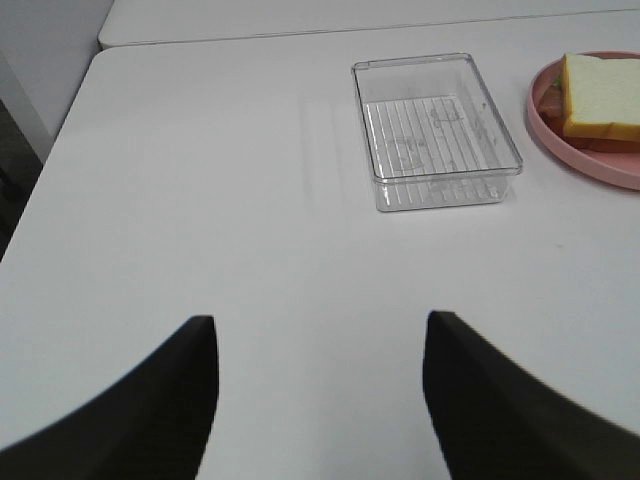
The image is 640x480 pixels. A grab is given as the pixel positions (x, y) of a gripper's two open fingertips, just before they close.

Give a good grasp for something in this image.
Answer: [[458, 127], [516, 134]]

